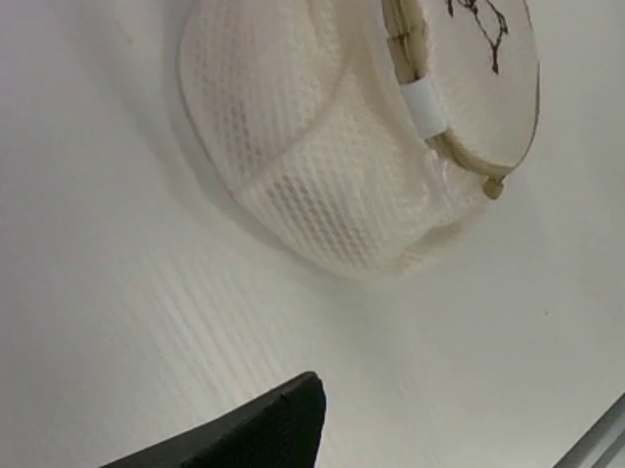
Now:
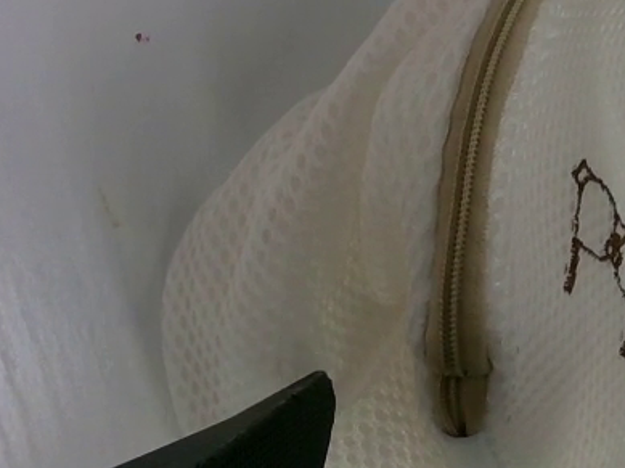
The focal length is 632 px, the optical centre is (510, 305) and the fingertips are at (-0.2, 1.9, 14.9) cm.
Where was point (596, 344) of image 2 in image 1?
[477, 58]
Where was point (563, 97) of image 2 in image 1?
out of view
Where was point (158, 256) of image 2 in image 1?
[165, 56]
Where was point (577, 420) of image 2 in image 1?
[478, 101]
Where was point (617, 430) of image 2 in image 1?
[505, 120]
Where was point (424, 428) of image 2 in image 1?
[389, 105]
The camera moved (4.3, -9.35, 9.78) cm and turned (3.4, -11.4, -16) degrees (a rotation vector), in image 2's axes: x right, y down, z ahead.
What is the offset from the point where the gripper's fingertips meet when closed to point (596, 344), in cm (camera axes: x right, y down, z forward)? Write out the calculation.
In image 1: (477, 58)
Lens distortion: small
Without the rotation = (477, 58) rotated by (-3.4, 11.4, 16) degrees = (666, 113)
Parallax in y = 113 - 344 = -231 px
Pixels from centre = 113 - 305 = -192 px
Depth = (focal length * move down - pixels from centre * move ahead) / parallax = (632 * (-9.35) - (-192) * 9.78) / (-231) = (-5909.2 - (-1877.76)) / (-231) = -4031.44 / (-231) = 17.5 cm
Right of the camera = (x - centre x) * depth / focal length = (596 - 510) * 17.5 / 632 = 2.4 cm
Down from the camera = (y - centre y) * depth / focal length = (344 - 305) * 17.5 / 632 = 1.1 cm
From the fingertips = (right, down, depth) - fingertips = (2.4, 1.1, 17.5) - (-0.2, 1.9, 14.9) = (2.6, -0.8, 2.6) cm
If I closed now, would that point be between the fingertips? no
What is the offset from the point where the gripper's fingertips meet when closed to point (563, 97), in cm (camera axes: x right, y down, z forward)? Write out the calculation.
In image 1: out of view, so can't triangulate
Estimated depth ~ 15.2 cm
Right of the camera = (x - centre x) * depth / focal length = (563 - 510) * 15.2 / 632 = 1.3 cm
Down from the camera = (y - centre y) * depth / focal length = (97 - 305) * 15.2 / 632 = -5.0 cm
From the fingertips = (right, down, depth) - fingertips = (1.3, -5.0, 15.2) - (-0.2, 1.9, 14.9) = (1.5, -6.9, 0.3) cm
If I closed now, would that point be between the fingertips? no
